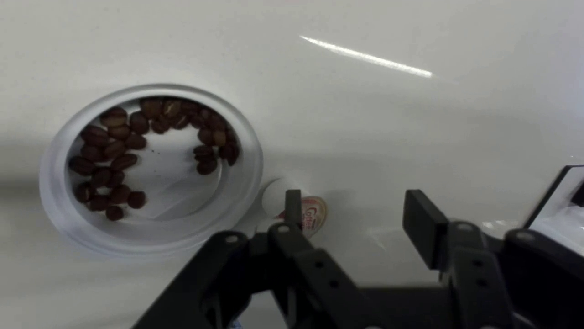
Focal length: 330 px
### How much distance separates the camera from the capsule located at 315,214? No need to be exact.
about 19 cm

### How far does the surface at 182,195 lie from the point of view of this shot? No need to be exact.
about 17 cm

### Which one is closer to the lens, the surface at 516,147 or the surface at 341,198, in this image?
the surface at 341,198

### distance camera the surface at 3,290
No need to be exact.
about 16 cm

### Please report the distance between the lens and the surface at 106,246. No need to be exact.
about 16 cm

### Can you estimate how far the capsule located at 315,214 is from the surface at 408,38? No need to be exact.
about 11 cm

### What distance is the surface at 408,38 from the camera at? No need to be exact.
about 19 cm

